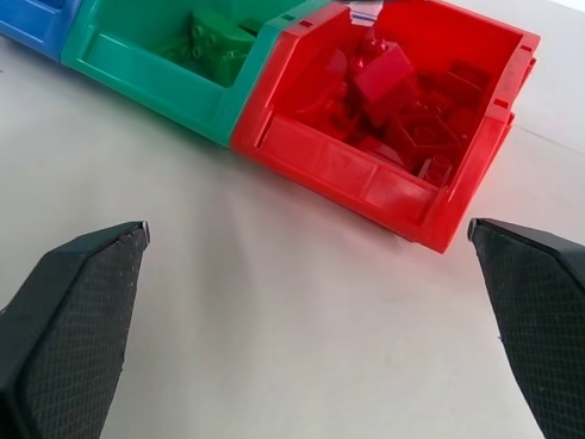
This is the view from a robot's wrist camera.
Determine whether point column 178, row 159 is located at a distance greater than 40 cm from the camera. No.
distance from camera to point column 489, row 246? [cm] The depth is 10 cm.
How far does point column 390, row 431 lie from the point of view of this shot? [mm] Roughly 182 mm from the viewpoint.
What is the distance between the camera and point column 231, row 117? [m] Point column 231, row 117 sits about 0.24 m away.
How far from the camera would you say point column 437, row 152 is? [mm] Maybe 259 mm.
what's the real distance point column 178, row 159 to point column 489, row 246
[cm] Approximately 21 cm.
